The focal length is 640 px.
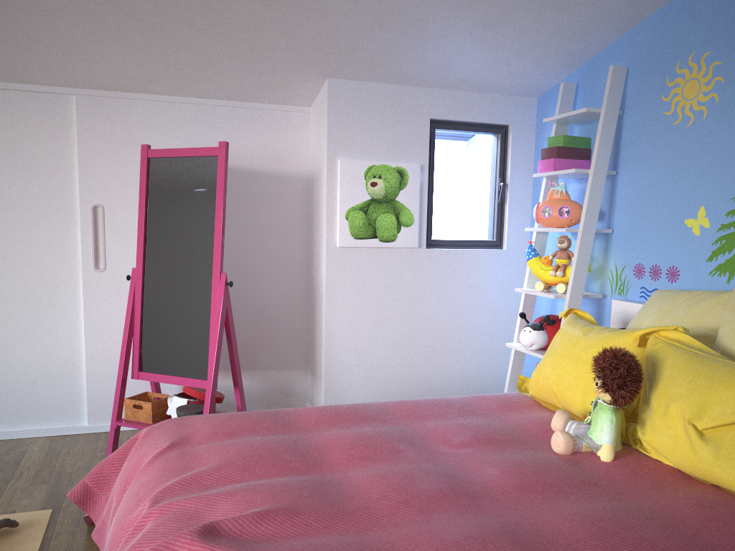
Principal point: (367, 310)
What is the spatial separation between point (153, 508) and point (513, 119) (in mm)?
2837

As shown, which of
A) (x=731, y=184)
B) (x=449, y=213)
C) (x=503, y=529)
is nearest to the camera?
(x=503, y=529)

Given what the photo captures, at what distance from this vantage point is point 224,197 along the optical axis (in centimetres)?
290

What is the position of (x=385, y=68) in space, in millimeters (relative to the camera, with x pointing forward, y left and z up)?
(3094, -89, 1178)

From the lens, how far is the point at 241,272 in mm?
3515

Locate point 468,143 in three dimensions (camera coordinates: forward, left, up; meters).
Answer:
(3.52, -0.56, 0.92)

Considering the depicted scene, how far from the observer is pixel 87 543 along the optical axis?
86.9 inches

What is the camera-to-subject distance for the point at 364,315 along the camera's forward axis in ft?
11.1

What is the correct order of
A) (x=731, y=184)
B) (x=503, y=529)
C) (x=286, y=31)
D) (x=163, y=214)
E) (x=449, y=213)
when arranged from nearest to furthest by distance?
(x=503, y=529)
(x=731, y=184)
(x=286, y=31)
(x=163, y=214)
(x=449, y=213)

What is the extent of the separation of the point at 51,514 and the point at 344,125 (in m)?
2.18

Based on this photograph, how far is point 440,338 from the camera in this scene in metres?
3.55

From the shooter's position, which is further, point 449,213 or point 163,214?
point 449,213

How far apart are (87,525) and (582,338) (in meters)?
1.92

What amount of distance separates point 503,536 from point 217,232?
6.65 ft

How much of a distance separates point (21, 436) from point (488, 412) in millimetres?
2425

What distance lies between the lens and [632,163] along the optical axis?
2858mm

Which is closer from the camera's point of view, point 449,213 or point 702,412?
point 702,412

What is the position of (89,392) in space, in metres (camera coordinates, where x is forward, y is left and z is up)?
(3.34, 1.46, -0.43)

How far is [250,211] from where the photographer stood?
349 cm

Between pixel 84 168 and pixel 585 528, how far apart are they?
2.88 meters

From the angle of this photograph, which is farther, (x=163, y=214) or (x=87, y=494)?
(x=163, y=214)

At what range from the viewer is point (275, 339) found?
3624 mm

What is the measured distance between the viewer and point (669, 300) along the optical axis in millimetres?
2329
